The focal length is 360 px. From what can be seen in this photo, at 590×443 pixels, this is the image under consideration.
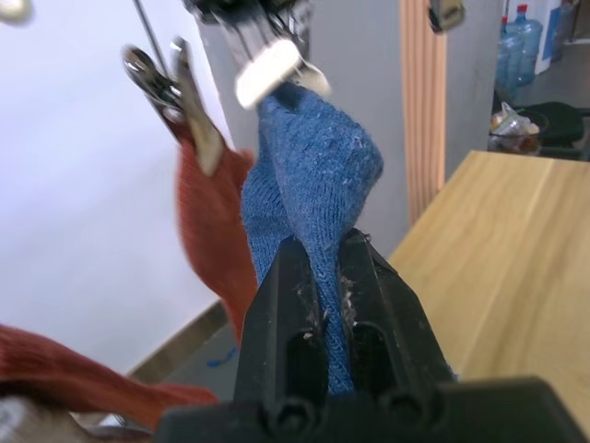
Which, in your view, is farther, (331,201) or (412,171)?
(412,171)

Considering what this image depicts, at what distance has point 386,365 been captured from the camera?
0.197 ft

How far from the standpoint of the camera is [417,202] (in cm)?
42.5

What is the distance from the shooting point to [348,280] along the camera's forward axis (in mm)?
72

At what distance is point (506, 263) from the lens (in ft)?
1.228

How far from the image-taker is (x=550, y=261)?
36.8cm

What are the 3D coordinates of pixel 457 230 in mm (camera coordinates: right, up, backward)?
(185, -14, -428)

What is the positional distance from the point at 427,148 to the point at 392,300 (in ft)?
1.161

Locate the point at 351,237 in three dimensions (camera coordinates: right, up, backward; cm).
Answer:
(1.2, -0.4, -8.3)

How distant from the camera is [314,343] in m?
0.064

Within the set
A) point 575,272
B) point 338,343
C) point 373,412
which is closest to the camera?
point 373,412

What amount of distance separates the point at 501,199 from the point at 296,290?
1.538ft

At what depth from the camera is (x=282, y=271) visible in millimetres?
76

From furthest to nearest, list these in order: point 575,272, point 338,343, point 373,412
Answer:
1. point 575,272
2. point 338,343
3. point 373,412

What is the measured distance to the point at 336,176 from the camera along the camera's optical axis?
84 mm

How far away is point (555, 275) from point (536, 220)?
9.1 centimetres

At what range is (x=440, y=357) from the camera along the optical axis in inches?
2.39

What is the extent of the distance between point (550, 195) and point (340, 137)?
1.565 feet

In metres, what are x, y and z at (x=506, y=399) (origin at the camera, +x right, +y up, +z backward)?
(0.026, -0.023, -0.046)

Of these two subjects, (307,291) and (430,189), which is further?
(430,189)

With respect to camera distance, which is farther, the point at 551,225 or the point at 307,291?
the point at 551,225

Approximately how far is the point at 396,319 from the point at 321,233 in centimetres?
2.4

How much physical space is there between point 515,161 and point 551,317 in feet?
0.923
